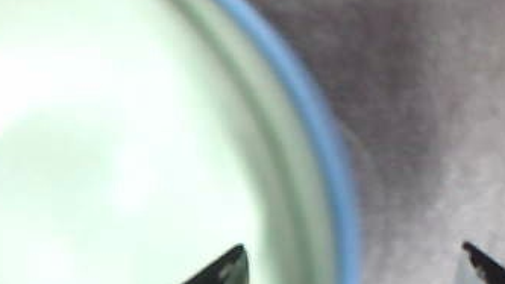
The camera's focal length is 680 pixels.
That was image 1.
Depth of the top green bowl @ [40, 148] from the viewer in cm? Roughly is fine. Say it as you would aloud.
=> Seventeen centimetres.
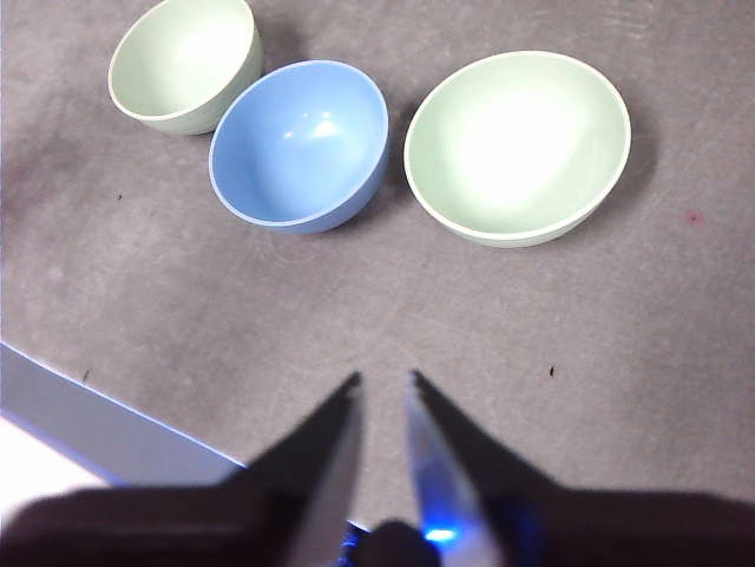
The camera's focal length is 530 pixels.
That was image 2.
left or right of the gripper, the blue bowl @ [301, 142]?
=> Left.
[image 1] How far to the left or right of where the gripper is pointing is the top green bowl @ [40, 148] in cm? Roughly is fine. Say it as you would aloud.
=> Left by eight centimetres.
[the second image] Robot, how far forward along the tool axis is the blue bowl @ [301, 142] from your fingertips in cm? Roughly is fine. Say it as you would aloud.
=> Thirty-three centimetres.
